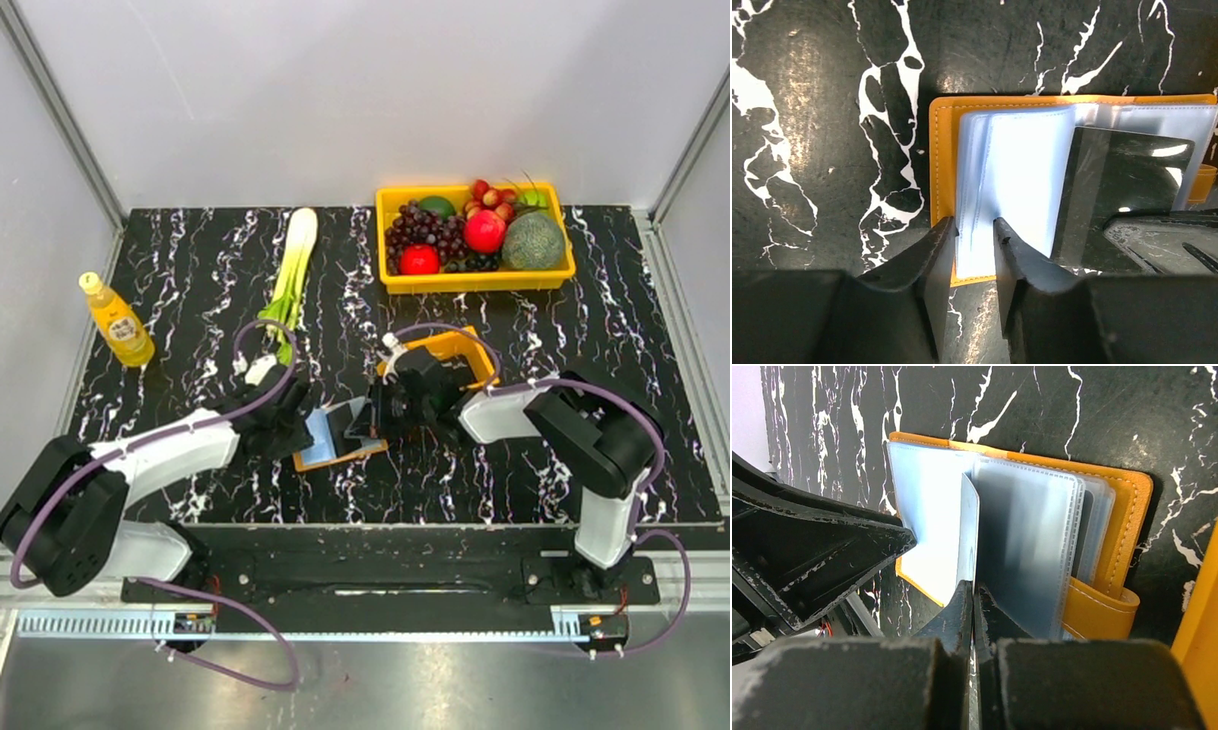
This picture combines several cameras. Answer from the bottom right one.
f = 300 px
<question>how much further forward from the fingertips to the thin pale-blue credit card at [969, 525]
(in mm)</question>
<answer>I'd say 24mm.</answer>
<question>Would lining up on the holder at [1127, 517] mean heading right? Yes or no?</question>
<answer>Yes.</answer>
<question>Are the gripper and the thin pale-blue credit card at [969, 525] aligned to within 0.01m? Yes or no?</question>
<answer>No.</answer>
